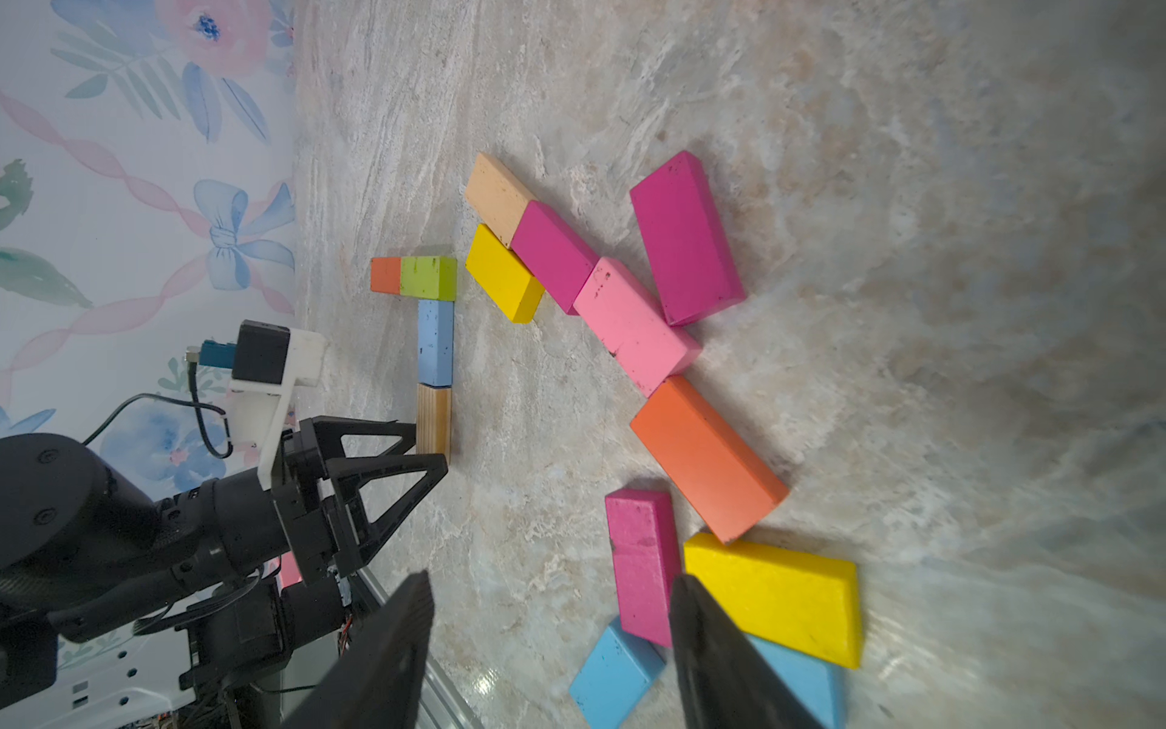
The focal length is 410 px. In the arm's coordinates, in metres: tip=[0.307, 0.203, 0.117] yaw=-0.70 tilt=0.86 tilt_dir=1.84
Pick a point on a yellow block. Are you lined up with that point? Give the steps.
Yellow block: pixel (777, 593)
Going straight down, the gripper lands at: (719, 499)
Error right in the picture ≈ 0.021 m
Error up in the picture ≈ -0.028 m
Picture right, in the arm's axes = (cos(yaw), sin(yaw)) = (cos(-0.70), sin(-0.70)) = (0.765, -0.644)
Picture up, in the arm's axes = (-sin(yaw), cos(yaw)) = (0.644, 0.765)
Move = error right · picture right + error up · picture up = 0.021 · (0.765, -0.644) + (-0.028) · (0.644, 0.765) = (-0.002, -0.035) m
Goal = tip + move = (0.307, 0.203) + (-0.002, -0.035) = (0.305, 0.168) m
Length of the move = √((-0.002)² + (-0.035)²) = 0.035 m
Lined up (within 0.02 m)? 0.035 ≥ 0.02, so no
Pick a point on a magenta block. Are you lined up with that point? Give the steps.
Magenta block: pixel (640, 561)
Going straight down, the gripper lands at: (719, 499)
Error right in the picture ≈ -0.036 m
Error up in the picture ≈ -0.036 m
Picture right, in the arm's axes = (cos(yaw), sin(yaw)) = (cos(-0.70), sin(-0.70)) = (0.765, -0.644)
Picture up, in the arm's axes = (-sin(yaw), cos(yaw)) = (0.644, 0.765)
Move = error right · picture right + error up · picture up = -0.036 · (0.765, -0.644) + (-0.036) · (0.644, 0.765) = (-0.051, -0.004) m
Goal = tip + move = (0.307, 0.203) + (-0.051, -0.004) = (0.256, 0.199) m
Length of the move = √((-0.051)² + (-0.004)²) = 0.051 m
Lined up (within 0.02 m)? 0.051 ≥ 0.02, so no
